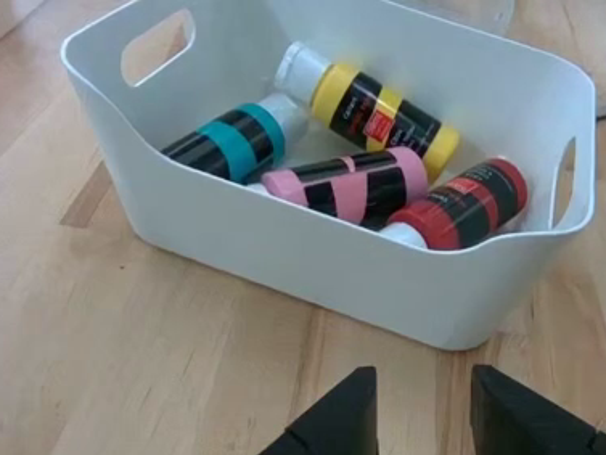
1. Measured horizontally, which side edge of the photo is a longer distance from the white bin near (x=499, y=89): left or right?
left
2. Would you be wrong to say the white bin near (x=499, y=89) is in neither the centre nor the right of the picture?
yes
